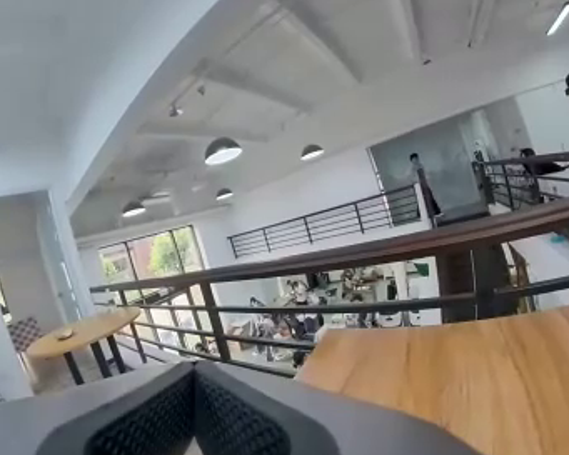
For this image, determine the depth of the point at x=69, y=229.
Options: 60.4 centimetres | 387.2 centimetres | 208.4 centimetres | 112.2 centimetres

208.4 centimetres

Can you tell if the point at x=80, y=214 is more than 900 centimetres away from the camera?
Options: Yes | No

No

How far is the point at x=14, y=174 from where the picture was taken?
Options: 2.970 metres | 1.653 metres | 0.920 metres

1.653 metres

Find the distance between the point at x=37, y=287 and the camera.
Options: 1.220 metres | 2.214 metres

2.214 metres

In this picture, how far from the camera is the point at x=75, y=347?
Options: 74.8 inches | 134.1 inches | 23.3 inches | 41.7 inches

41.7 inches

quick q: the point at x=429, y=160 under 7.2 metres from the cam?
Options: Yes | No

Yes

